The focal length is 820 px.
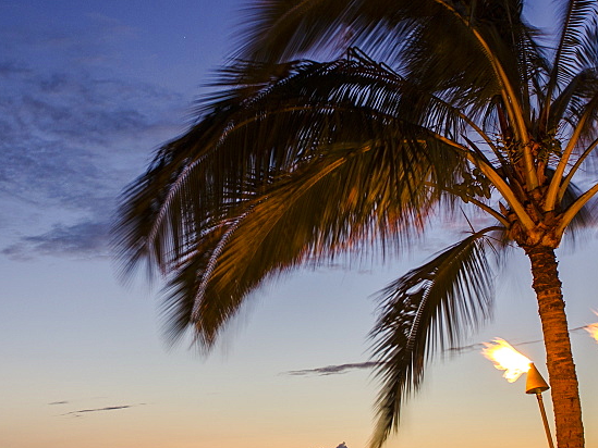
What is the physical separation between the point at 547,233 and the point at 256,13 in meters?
2.99

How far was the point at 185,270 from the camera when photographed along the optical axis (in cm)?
732

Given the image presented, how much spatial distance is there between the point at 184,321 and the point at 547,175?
3.76m

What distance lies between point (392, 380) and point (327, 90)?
10.6ft

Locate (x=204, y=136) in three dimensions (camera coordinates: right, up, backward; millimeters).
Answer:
(-744, 688, -6396)

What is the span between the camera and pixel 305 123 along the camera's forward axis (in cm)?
659

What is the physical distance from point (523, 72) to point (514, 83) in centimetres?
53

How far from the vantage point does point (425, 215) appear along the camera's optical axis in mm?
8487

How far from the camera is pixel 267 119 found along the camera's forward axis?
6.49 metres

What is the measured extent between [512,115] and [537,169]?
0.51 meters

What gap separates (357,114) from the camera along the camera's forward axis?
21.7 feet

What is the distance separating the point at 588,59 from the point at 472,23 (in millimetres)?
2250

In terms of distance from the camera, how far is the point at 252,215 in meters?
6.42

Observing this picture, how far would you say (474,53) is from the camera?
6.68 meters

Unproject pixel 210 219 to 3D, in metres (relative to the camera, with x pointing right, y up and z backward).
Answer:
(-0.73, 0.04, -6.77)

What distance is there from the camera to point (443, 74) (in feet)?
22.4

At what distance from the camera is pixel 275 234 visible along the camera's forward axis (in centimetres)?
646

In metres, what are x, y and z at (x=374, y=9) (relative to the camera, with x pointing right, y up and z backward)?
(0.62, 1.77, -6.73)
